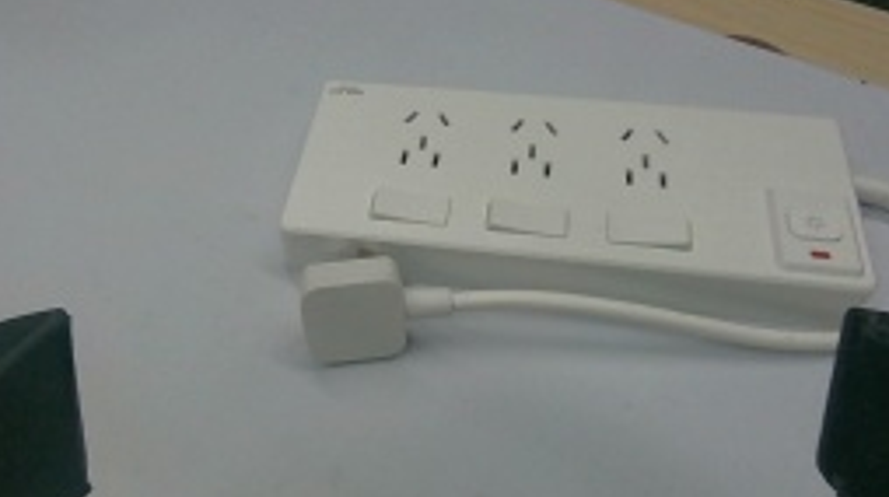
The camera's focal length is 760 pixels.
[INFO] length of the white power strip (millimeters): 208
